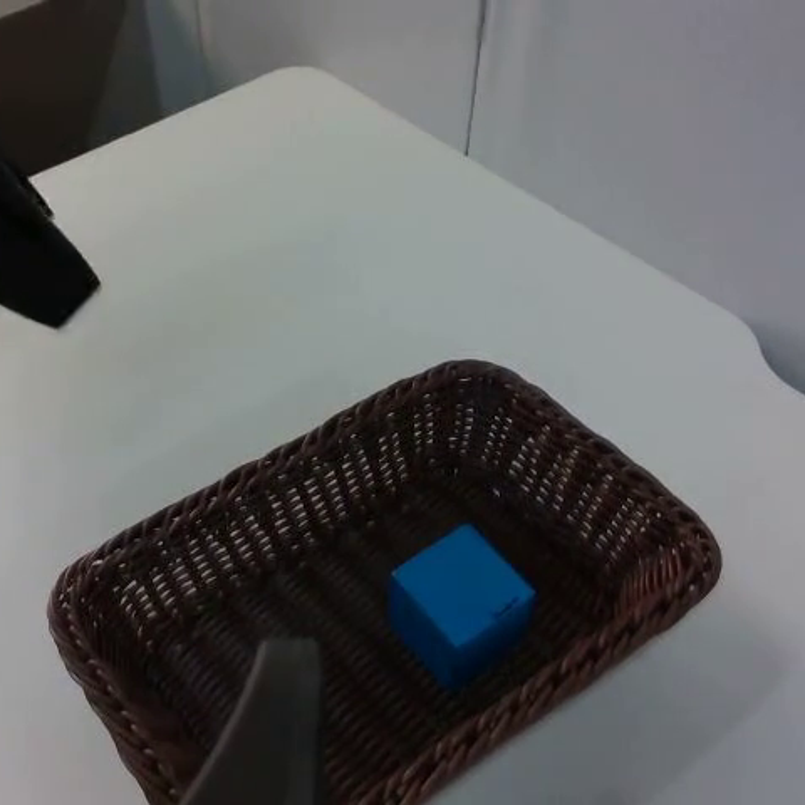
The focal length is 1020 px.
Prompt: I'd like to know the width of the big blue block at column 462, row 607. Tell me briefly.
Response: 6.6 cm

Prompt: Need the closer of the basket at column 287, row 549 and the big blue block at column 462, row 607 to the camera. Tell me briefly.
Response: the big blue block

